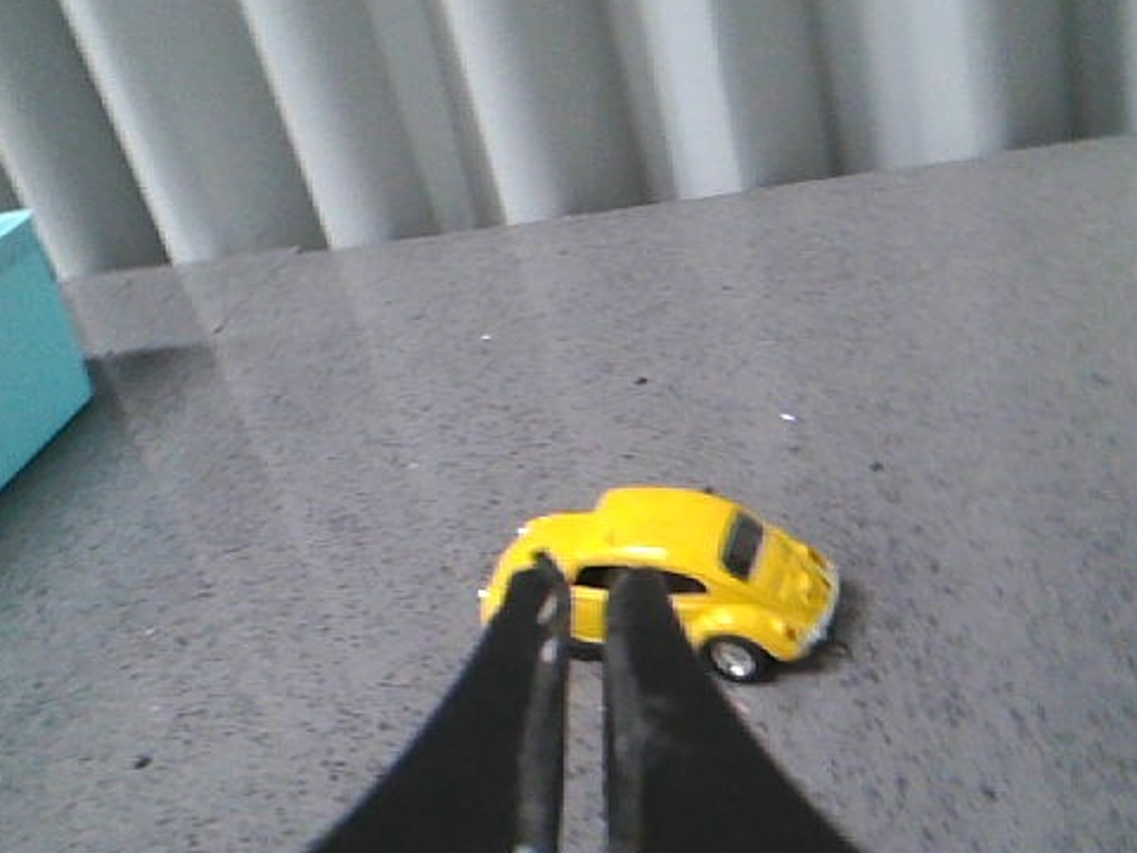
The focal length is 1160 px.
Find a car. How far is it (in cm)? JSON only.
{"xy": [752, 593], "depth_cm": 32.4}
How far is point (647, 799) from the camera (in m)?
0.074
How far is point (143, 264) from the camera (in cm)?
82.1
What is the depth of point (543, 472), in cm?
45.2
